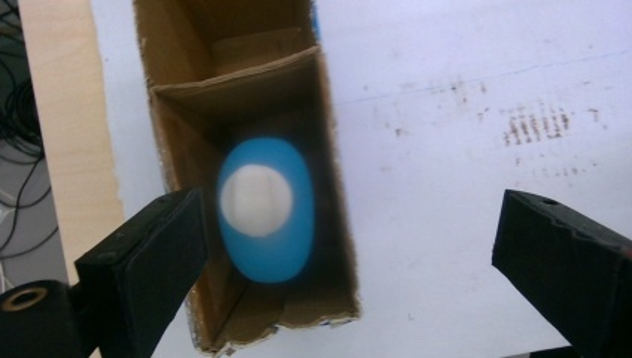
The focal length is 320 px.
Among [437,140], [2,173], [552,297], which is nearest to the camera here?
[552,297]

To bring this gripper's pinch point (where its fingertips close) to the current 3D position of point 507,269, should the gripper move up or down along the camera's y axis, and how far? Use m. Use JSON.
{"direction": "down", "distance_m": 0.018}

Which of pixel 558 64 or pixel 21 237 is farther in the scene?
pixel 21 237

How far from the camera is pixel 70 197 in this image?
0.361m

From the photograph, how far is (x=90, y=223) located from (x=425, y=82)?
1.311ft

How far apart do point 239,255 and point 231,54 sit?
24.2 centimetres

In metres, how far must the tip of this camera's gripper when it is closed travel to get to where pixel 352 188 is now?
0.229

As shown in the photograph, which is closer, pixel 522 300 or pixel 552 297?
pixel 552 297

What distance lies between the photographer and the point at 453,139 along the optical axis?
1.122ft

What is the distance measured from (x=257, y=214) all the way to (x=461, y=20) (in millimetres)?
324

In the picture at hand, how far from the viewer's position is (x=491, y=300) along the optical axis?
34.2cm

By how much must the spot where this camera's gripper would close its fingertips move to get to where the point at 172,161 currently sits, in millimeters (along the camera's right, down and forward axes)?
(-91, -17, 70)

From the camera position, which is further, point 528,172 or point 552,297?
point 528,172

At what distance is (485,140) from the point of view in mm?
342

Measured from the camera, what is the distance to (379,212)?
1.119 ft

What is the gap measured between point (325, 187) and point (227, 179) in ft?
0.606

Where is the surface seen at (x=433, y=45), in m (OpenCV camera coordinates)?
(0.124, -0.143, 0.343)

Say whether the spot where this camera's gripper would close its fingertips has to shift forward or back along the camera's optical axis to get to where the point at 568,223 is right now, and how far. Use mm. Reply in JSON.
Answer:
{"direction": "back", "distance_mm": 42}

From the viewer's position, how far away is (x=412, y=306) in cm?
34.1

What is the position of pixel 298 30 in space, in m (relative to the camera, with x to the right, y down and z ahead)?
(-0.018, -0.155, 0.336)

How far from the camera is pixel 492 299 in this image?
1.122ft

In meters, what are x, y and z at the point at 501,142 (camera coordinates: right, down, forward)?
(0.197, -0.039, 0.342)

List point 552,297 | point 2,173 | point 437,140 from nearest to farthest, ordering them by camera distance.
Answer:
1. point 552,297
2. point 437,140
3. point 2,173

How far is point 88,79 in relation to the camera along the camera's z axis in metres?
0.357

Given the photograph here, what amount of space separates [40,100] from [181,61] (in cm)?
24.8

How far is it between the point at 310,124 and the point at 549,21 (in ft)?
0.915

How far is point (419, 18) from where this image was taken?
0.343m
